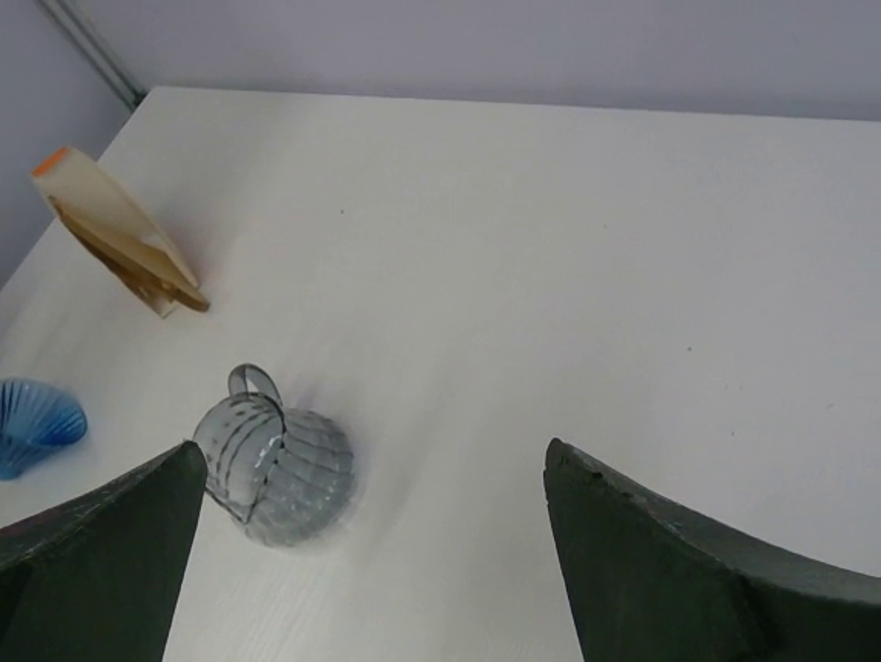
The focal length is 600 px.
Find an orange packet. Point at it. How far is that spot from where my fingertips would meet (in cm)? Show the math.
Where the fingertips would meet: pixel (374, 455), depth ≈ 14.9 cm
Orange packet: pixel (122, 231), depth ≈ 59.6 cm
Ahead = object depth - fingertip depth = 59.6 - 14.9 = 44.7 cm
Right of the fingertips ≈ -26.3 cm
Down from the fingertips ≈ -16.2 cm
Total distance = sqrt(ahead^2 + right^2 + down^2) = sqrt(44.7^2 + (-26.3)^2 + (-16.2)^2) = 54.3 cm
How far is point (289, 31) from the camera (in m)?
0.67
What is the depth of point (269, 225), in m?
0.64
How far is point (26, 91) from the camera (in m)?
0.79
